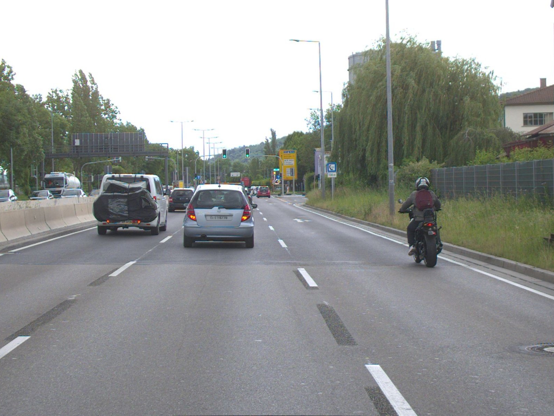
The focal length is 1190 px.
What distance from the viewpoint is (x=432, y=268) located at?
22.5m

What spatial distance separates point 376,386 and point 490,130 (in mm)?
68828

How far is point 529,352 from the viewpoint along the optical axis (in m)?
11.2

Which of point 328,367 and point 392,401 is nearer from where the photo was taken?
point 392,401

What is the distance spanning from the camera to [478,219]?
35.8 meters

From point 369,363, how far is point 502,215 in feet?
85.6

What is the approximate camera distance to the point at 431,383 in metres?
9.37

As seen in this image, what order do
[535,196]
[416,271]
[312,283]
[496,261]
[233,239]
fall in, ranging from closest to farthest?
[312,283], [416,271], [496,261], [233,239], [535,196]

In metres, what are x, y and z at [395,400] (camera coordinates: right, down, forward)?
(0.86, 1.39, 8.63)

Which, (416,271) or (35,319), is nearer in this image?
(35,319)

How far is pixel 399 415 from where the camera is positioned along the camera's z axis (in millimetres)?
8049

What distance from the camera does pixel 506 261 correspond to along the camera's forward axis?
22.8 metres

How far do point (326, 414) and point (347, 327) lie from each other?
4914mm

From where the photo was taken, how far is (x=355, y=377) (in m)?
9.59

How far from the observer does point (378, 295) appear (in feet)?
55.3

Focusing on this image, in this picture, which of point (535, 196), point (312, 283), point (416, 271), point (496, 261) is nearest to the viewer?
point (312, 283)

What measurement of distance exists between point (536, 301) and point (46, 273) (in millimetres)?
8606

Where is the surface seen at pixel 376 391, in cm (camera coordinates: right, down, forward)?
(75, 137, 897)

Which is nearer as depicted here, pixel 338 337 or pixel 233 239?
pixel 338 337

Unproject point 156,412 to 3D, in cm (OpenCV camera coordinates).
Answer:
(-82, 138, 804)

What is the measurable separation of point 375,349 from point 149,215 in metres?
23.3

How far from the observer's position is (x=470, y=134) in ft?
253

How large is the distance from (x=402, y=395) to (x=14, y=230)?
22.9 m
